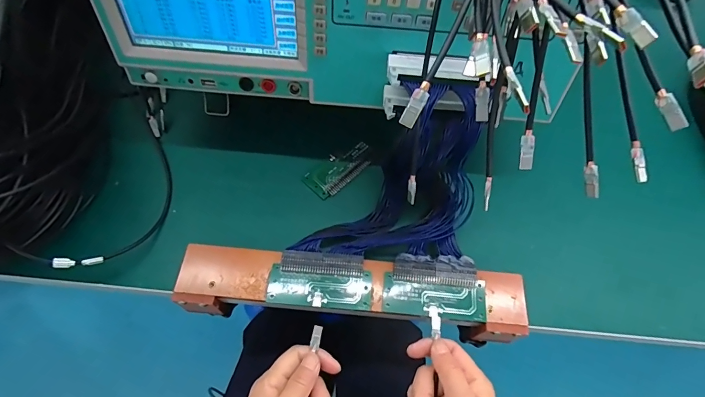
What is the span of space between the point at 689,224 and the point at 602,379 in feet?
4.102

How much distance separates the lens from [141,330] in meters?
1.350

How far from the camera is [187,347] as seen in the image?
4.730ft

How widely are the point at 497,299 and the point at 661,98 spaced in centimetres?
21.9

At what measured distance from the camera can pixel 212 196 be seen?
42.6cm

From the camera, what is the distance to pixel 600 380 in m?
1.365

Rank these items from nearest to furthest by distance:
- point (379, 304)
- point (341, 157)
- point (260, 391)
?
point (260, 391)
point (379, 304)
point (341, 157)

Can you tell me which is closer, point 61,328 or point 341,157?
point 341,157

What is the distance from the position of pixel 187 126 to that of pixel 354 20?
0.265 metres

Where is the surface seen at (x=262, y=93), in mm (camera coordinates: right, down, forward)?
(-89, -104, 370)

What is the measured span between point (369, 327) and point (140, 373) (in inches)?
49.49

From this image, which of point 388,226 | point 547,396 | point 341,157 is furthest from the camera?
point 547,396

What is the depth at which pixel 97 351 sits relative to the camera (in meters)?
1.301

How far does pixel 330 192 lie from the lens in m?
0.420

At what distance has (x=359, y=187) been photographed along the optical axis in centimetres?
42.4

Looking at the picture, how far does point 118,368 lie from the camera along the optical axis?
133.1cm

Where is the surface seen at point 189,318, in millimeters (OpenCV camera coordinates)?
(-630, 464, 1441)

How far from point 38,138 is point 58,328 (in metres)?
1.268

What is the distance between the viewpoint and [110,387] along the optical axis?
1324 mm

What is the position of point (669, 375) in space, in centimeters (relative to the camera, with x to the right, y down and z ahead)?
(106.3, 59.2, 125.3)

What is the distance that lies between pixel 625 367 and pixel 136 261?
1.620 m

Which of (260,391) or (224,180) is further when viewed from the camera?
(224,180)

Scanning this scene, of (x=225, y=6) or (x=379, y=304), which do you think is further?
(x=379, y=304)
